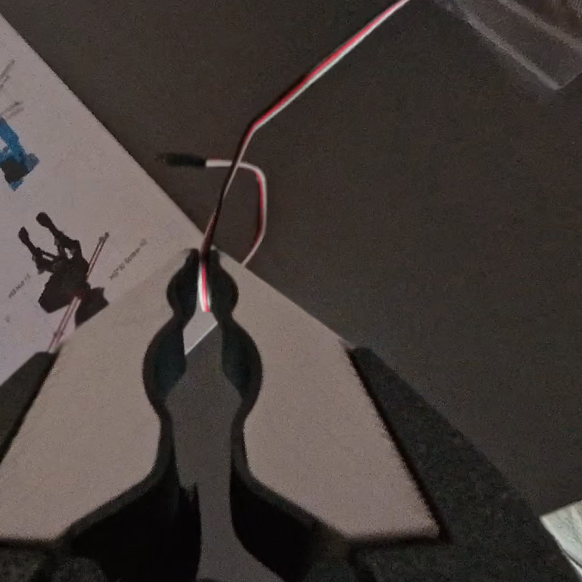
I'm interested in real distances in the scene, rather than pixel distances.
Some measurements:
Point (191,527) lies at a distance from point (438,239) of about 0.14 m.
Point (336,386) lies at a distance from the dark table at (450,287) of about 0.10 m.
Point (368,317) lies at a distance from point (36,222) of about 0.15 m.
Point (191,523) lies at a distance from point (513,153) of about 0.17 m.
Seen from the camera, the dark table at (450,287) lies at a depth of 0.17 m.
